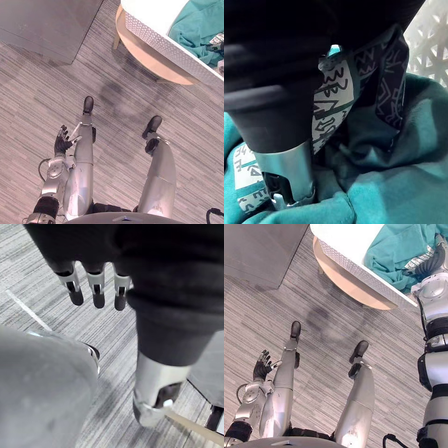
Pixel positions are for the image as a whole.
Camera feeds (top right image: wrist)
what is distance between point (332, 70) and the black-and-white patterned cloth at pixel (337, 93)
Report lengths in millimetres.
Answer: 11 millimetres.
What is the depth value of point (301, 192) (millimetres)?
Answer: 64 millimetres.
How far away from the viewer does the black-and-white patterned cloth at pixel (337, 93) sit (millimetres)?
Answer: 71 millimetres.
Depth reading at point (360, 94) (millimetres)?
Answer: 86 millimetres.
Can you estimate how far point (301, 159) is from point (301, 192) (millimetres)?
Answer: 18 millimetres.
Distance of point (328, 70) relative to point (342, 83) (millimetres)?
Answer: 9 millimetres.
